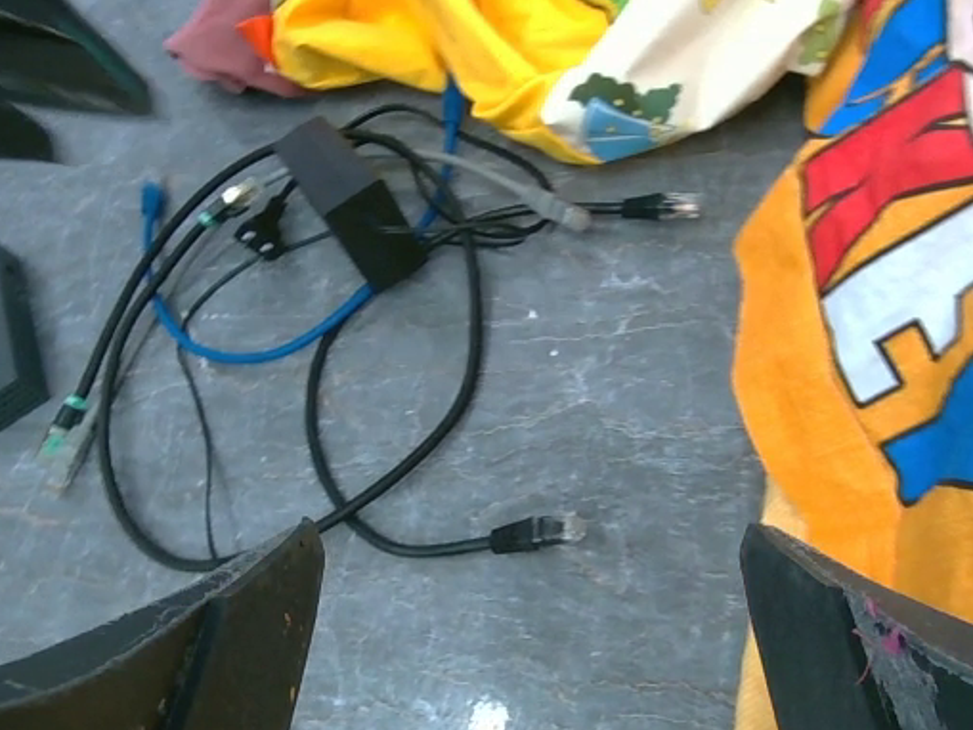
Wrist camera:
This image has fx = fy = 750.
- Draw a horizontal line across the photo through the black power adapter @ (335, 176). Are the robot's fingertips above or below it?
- Below.
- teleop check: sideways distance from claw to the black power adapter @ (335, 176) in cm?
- Left 10.7 cm.
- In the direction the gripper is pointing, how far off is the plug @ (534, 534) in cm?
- 10.7 cm.
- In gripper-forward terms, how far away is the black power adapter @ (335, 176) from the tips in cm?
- 28.7 cm.
